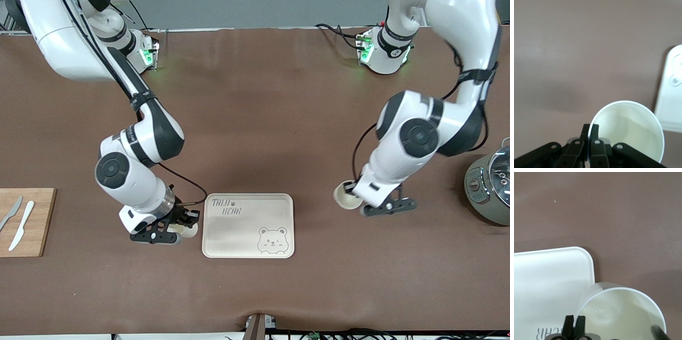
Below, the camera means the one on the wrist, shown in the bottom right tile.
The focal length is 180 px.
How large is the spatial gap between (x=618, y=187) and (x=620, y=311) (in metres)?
0.21

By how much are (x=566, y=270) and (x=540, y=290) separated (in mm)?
65

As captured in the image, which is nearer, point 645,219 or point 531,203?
point 645,219

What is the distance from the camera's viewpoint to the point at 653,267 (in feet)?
1.02

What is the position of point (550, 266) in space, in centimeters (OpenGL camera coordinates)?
(-8.9, -1.9, -32.9)

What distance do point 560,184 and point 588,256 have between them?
0.475 feet

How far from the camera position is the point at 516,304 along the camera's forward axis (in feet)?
1.11

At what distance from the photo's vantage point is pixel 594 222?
1.061 feet

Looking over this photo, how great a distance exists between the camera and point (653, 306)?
6.50 inches

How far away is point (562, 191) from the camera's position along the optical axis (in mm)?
331

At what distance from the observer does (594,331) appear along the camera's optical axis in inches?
8.35

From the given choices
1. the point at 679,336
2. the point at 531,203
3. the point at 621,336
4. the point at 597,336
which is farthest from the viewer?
the point at 531,203

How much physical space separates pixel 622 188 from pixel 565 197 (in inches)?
4.12

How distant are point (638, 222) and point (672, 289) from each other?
0.13 metres

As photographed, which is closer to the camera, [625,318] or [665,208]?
[625,318]

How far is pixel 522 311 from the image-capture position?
0.34 meters

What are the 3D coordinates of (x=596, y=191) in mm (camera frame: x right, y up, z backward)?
(-3, 115, -323)

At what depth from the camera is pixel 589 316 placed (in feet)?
0.72

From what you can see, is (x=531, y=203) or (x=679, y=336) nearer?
(x=679, y=336)

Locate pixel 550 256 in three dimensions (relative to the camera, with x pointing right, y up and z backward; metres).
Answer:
(-0.089, 0.000, -0.329)

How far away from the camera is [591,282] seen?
319mm

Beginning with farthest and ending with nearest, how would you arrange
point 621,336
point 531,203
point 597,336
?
point 531,203 > point 621,336 > point 597,336

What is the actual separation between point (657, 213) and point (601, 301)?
0.597ft
